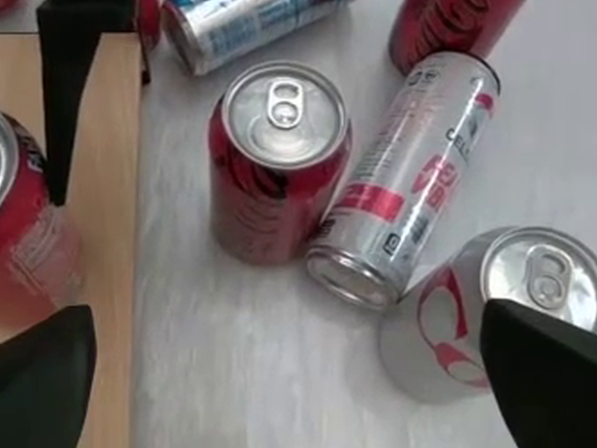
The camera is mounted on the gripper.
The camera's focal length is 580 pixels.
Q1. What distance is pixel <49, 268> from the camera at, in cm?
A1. The camera is 22.1 cm from pixel <49, 268>.

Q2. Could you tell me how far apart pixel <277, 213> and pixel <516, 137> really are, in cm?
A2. Estimated: 21.5 cm.

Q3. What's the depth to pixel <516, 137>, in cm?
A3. About 41.4 cm from the camera.

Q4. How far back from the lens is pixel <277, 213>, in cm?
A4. Looks like 27.4 cm.

